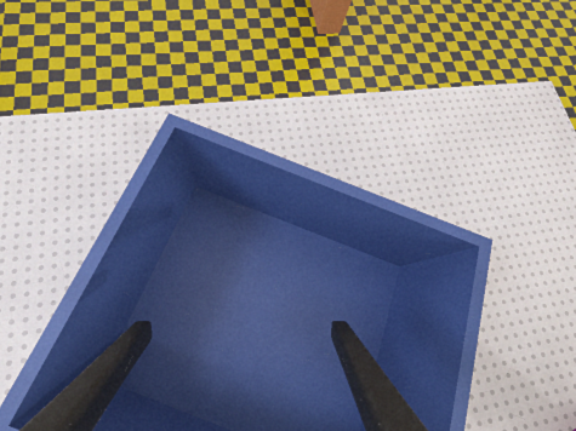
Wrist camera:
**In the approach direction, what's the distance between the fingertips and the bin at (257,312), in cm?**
Approximately 8.4 cm.

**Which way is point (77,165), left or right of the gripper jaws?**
Left, I think.

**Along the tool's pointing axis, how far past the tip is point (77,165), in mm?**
Around 129 mm to go.

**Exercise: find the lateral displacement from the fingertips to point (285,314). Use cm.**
Approximately 2.4 cm right.

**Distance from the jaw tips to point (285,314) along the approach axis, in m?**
Still 0.085 m.

